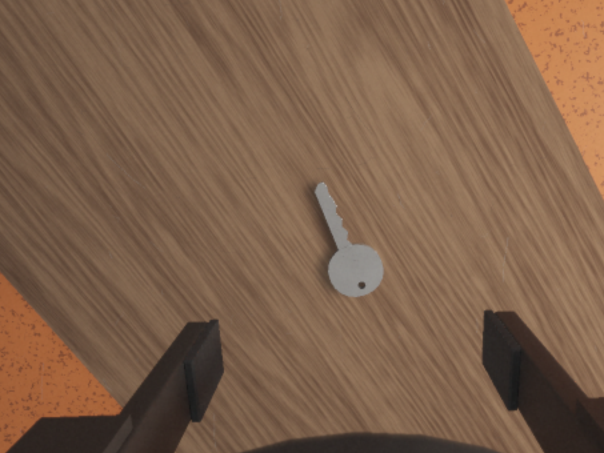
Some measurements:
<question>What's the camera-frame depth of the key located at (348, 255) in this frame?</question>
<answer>22.6 centimeters</answer>
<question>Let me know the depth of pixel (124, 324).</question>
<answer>24.6 centimeters</answer>
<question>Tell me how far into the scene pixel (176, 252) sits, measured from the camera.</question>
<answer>23.5 centimeters</answer>
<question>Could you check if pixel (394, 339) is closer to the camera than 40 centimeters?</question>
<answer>yes</answer>
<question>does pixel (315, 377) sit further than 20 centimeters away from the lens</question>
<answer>yes</answer>
